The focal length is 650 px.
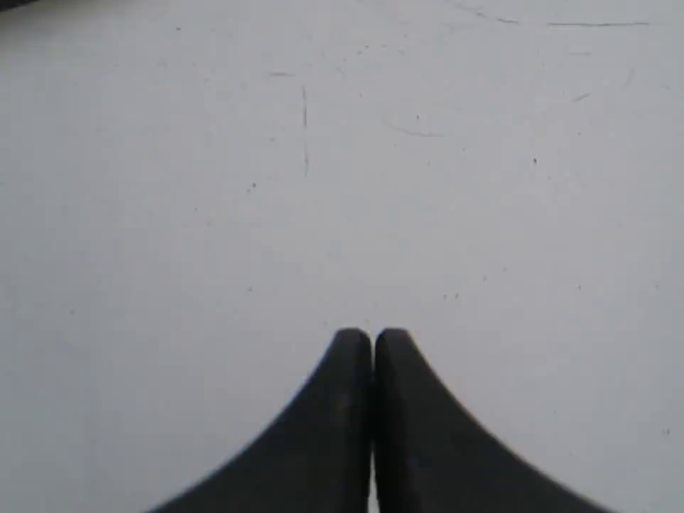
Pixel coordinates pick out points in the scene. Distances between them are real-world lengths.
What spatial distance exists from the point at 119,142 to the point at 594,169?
0.193m

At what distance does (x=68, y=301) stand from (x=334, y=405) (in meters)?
0.207

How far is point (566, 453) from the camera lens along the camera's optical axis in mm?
311

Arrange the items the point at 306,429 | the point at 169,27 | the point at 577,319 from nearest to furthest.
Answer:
the point at 306,429, the point at 169,27, the point at 577,319

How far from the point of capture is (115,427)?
11.10 inches

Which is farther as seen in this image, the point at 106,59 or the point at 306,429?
the point at 106,59

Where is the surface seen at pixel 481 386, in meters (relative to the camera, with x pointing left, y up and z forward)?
(-0.064, -0.059, 0.295)

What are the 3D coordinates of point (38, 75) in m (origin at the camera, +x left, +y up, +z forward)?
(0.110, 0.066, 0.236)

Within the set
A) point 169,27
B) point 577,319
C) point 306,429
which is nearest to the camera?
point 306,429

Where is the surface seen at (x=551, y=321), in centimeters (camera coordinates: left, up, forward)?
(-9.4, -2.9, 28.9)

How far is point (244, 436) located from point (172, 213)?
104 mm

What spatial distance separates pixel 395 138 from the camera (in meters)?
0.255

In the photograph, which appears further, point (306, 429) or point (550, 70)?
point (550, 70)

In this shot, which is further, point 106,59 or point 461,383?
point 461,383

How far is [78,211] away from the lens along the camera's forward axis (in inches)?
10.02

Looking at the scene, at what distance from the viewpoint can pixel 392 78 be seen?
247 mm

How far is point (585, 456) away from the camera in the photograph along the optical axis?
0.312 metres

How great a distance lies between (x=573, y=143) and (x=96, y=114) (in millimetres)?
190

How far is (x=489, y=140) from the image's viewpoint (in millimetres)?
259

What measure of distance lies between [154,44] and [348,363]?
18.0cm

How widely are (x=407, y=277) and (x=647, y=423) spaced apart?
14.3 cm

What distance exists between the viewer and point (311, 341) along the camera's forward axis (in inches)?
10.93

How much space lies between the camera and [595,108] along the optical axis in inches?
10.22
